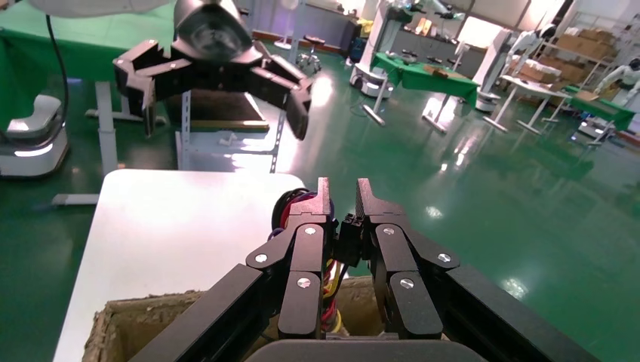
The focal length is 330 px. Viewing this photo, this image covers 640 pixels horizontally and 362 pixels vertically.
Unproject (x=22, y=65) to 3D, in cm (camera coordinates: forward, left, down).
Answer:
(117.3, 108.0, -42.8)

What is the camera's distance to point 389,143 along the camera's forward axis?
354.4 cm

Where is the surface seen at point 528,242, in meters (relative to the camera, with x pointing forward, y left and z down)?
(2.625, -1.656, 0.469)

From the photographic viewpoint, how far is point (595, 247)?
279.7cm

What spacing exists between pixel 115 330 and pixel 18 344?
1.179 meters

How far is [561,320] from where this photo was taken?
199.2 centimetres

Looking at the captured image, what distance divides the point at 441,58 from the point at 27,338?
23.386ft

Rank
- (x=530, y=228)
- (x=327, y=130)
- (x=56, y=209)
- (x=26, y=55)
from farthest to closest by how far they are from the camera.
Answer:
1. (x=327, y=130)
2. (x=530, y=228)
3. (x=56, y=209)
4. (x=26, y=55)

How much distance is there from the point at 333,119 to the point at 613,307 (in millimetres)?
2847

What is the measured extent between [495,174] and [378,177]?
5.061 ft

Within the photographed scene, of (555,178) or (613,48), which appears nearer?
(555,178)

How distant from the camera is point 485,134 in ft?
15.125

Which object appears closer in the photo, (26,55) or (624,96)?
(26,55)

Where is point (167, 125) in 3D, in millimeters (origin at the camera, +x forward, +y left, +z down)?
(2480, 1171, -444)

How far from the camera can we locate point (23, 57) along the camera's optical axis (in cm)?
115.3

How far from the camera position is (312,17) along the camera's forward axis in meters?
5.655

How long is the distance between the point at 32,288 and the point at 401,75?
3.488 meters

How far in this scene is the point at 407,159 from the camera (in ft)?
10.892

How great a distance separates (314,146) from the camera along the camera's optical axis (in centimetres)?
304.9

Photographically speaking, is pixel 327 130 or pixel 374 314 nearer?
pixel 374 314

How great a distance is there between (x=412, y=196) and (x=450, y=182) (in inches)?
24.57

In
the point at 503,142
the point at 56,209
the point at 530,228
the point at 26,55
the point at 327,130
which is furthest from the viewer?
the point at 503,142

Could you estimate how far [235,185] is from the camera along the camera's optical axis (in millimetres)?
1031
